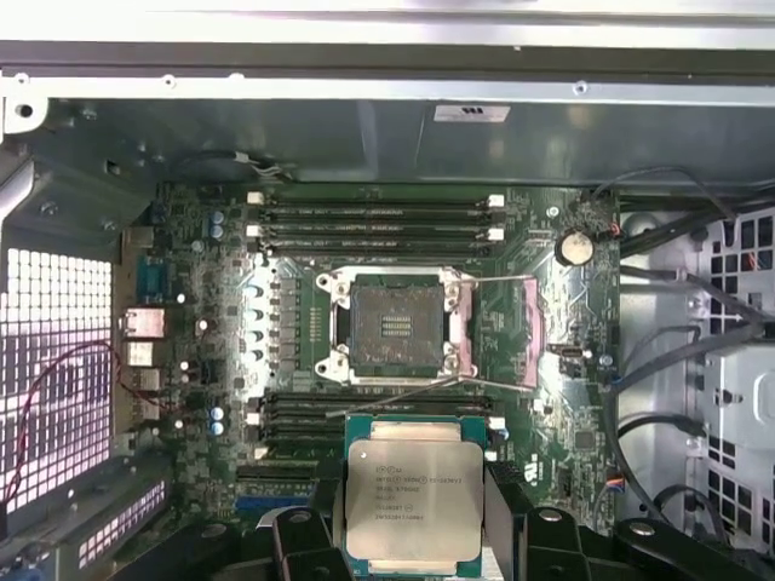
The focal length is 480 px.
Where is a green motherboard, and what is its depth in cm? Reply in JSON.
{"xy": [569, 387], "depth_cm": 30.8}
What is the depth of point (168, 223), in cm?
31.1
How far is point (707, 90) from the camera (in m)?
0.161
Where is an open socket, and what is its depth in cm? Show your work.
Position in the image: (397, 324)
Edges: (330, 325), (467, 327)
Apparent size = √((467 − 330)² + (327 − 325)²) = 137 px
Actual size ≈ 8.6 cm
Distance = focal length × actual size / apparent size = 480 × 8.6 / 137 = 30.1 cm
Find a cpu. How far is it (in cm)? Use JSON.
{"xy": [414, 499], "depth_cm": 14.7}
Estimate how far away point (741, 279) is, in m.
0.286
